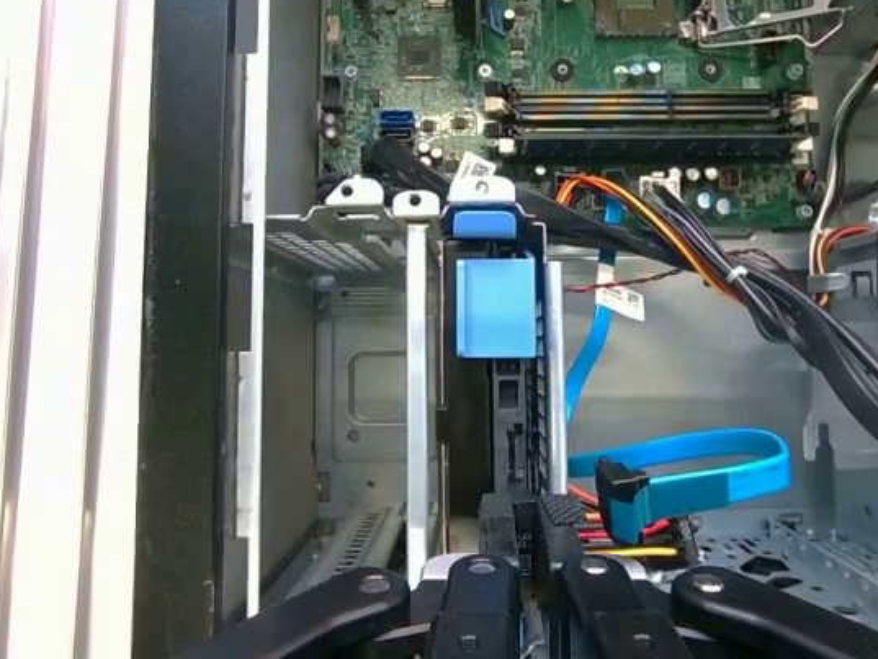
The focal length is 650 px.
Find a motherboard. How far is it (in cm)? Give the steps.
Location: (509, 12)
Edge pixels: (324, 51), (805, 51)
Span in pixels = 805 - 324 = 481 px
Physical span ≈ 24.4 cm
Distance from the camera = focal length × physical span / span in pixels = 650 × 24.4 / 481 = 33.0 cm
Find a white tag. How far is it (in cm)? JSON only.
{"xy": [622, 300], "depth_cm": 27.1}
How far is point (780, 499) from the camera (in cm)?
32.7
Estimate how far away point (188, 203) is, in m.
0.156
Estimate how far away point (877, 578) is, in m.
0.258
